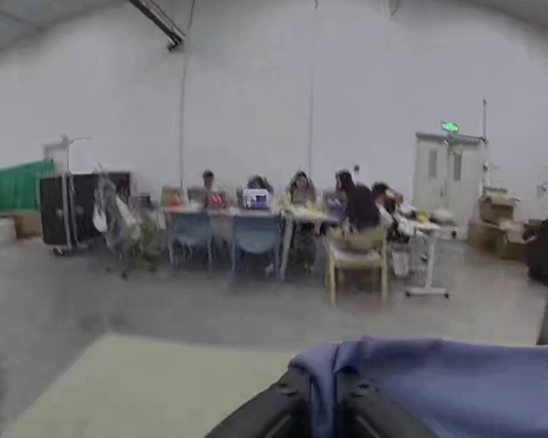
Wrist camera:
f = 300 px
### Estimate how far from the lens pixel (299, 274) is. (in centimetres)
365.2 centimetres

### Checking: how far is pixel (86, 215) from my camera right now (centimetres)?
466.1 centimetres

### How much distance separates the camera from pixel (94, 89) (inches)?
235.6 inches

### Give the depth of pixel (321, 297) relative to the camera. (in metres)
2.937 metres

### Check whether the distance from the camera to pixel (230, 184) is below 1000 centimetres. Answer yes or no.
Yes

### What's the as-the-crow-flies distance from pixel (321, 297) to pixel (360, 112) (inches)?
156.3 inches

